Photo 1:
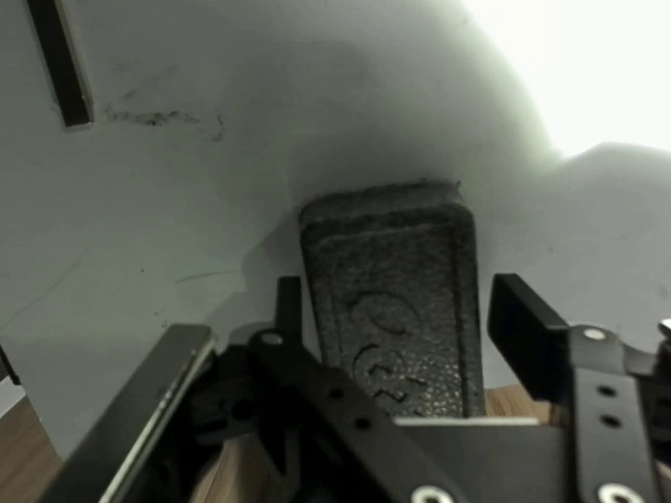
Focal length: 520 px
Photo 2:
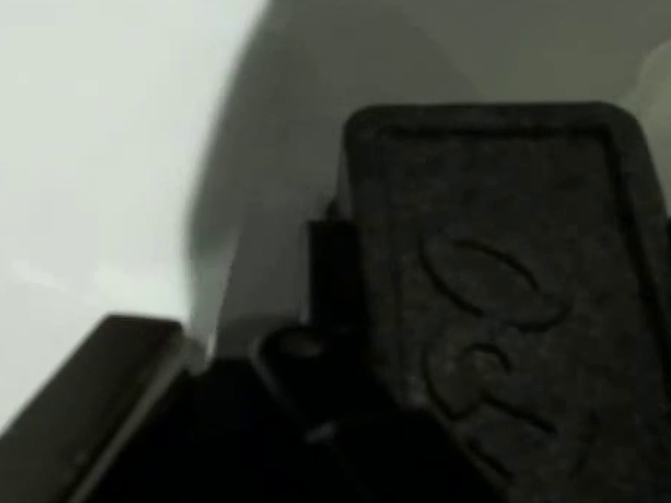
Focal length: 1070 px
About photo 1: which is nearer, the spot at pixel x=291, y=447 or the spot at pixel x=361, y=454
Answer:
The spot at pixel x=361, y=454 is closer to the camera.
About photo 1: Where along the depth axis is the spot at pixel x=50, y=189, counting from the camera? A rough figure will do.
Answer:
About 183 mm.
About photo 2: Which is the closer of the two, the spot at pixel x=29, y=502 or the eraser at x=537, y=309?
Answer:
That's the spot at pixel x=29, y=502.
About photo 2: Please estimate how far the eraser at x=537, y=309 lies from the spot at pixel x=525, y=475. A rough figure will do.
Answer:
Roughly 25 mm in a straight line.
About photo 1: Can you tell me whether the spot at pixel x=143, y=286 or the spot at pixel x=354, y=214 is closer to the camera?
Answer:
Looks like the spot at pixel x=354, y=214.
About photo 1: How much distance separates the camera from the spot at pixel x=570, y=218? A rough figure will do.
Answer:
Estimated at 177 mm.
